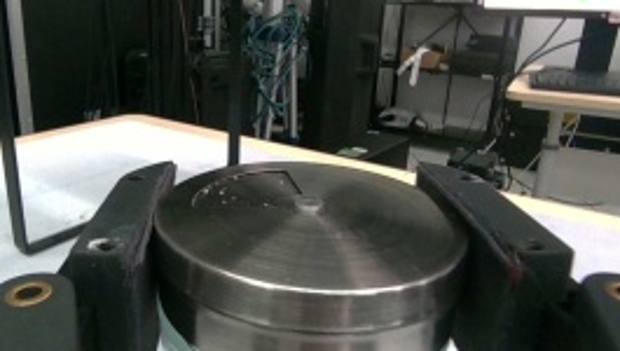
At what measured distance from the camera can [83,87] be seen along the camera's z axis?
1885mm

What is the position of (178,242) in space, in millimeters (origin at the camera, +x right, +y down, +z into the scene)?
(-20, 10, 75)

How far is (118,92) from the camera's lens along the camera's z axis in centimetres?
195.9

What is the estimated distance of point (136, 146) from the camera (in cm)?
49.1

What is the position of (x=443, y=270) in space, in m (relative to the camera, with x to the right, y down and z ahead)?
(0.019, 0.013, 0.075)

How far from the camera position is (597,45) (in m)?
1.410

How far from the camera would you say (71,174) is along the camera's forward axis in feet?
1.322

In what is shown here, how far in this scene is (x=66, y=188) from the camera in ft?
1.225

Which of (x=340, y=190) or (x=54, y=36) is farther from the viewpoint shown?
(x=54, y=36)

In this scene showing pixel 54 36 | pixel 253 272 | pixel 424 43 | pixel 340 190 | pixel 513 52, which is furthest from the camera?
pixel 424 43

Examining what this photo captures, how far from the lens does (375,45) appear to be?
2443 mm

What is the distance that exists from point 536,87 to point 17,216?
1.168m

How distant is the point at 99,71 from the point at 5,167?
183.5 cm

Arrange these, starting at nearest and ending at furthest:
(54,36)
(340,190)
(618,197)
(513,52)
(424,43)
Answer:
(340,190)
(618,197)
(54,36)
(513,52)
(424,43)

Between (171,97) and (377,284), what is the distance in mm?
1379

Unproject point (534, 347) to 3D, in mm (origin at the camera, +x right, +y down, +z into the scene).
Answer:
(32, 25, 78)

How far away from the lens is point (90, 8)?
72.15 inches

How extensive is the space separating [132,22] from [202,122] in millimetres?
494

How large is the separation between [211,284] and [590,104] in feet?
3.902

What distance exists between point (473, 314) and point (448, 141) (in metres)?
2.919

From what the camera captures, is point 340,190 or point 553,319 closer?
point 553,319

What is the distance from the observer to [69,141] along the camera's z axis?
487 millimetres

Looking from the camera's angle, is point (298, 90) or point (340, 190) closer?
point (340, 190)
